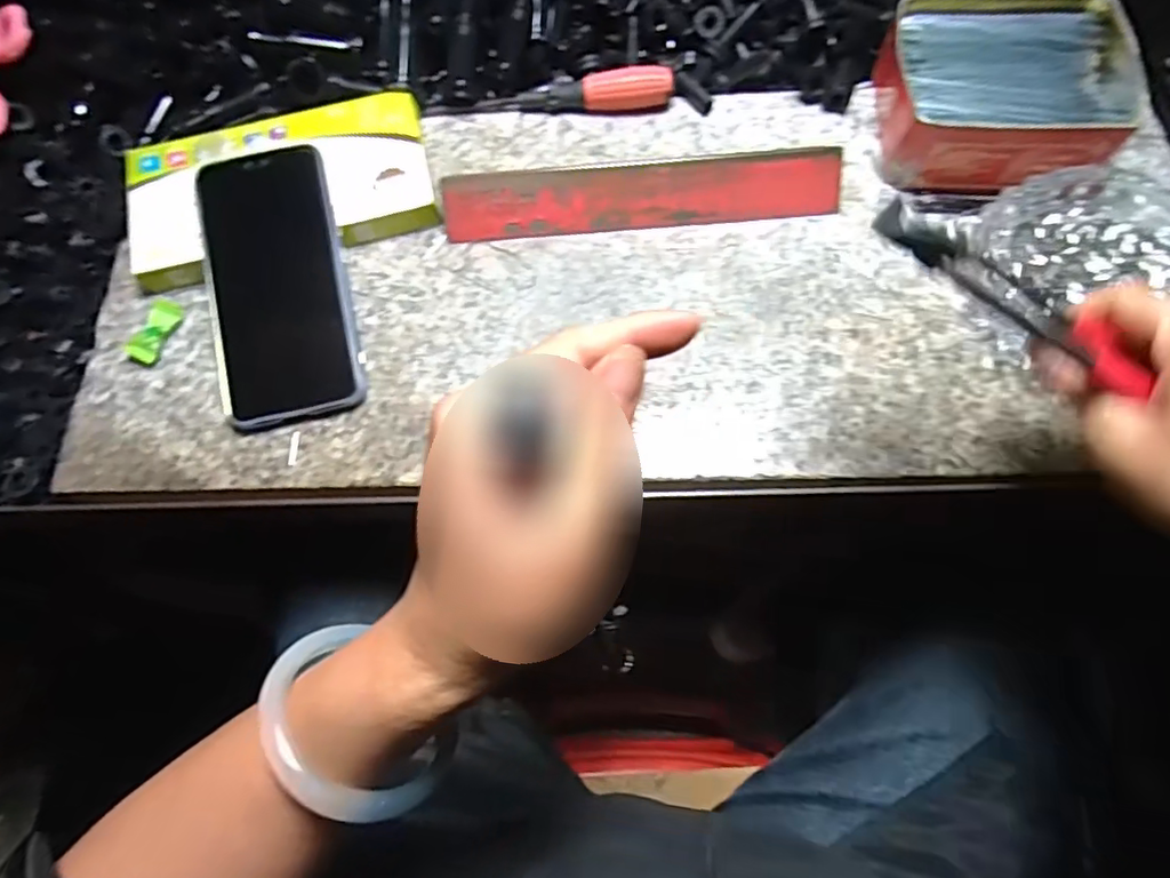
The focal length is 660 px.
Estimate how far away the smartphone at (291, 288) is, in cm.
35.8
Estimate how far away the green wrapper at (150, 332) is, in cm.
37.5
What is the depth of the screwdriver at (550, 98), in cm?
41.4
